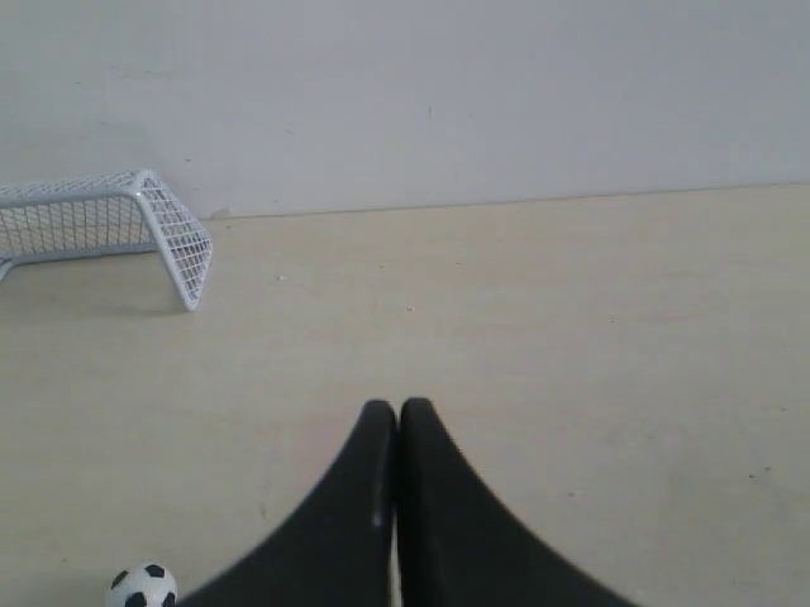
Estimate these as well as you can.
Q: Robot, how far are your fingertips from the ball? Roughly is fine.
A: 11 inches.
